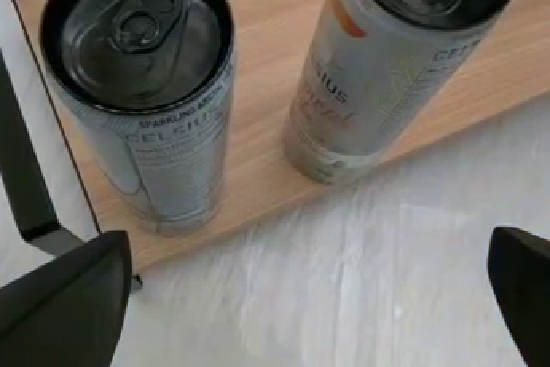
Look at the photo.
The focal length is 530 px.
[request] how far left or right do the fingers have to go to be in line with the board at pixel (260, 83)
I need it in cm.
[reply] I'd say 1.1 cm left.
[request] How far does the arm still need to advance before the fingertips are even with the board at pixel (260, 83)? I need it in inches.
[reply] The board at pixel (260, 83) is 8.5 in ahead.
